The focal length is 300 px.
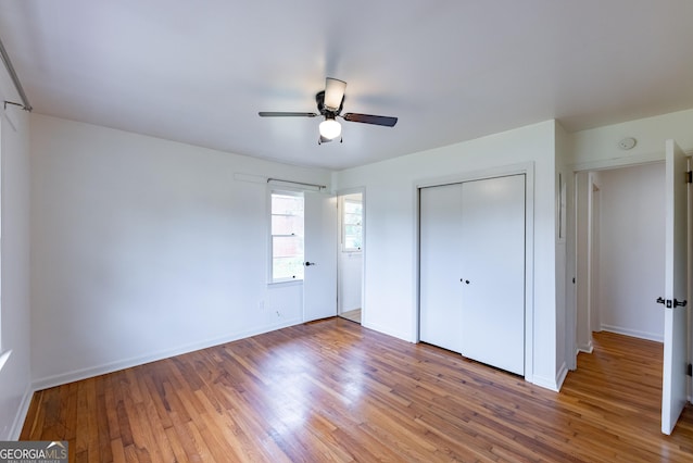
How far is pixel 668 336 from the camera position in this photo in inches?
81.6

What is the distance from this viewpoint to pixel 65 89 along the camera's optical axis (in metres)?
2.18

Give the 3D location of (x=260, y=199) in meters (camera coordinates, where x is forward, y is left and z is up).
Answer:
(4.16, 1.21, 0.45)

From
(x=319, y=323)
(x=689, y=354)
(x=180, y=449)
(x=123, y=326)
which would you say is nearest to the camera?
(x=180, y=449)

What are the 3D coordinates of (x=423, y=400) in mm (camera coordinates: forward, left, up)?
(2517, -650, -1437)

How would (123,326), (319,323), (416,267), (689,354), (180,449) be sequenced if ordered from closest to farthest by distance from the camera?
(180,449), (689,354), (123,326), (416,267), (319,323)

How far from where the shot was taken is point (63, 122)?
275 centimetres

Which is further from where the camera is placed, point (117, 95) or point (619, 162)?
point (619, 162)

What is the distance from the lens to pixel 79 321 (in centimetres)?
283

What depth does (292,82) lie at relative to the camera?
203cm

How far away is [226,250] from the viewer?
384 centimetres

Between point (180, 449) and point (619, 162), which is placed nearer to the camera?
point (180, 449)

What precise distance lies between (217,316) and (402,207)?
279cm

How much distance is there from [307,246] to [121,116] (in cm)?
274

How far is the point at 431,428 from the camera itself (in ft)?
7.07

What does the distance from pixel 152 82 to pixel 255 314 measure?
302cm

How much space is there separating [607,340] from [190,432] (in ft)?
16.0

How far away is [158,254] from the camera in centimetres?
329

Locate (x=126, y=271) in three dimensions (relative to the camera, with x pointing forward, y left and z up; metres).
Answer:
(3.08, 2.29, -0.41)

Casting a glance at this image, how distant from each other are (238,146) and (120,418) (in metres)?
2.81

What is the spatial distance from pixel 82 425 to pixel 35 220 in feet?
5.88

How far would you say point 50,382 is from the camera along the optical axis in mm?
2670

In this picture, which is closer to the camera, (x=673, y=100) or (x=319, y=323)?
(x=673, y=100)
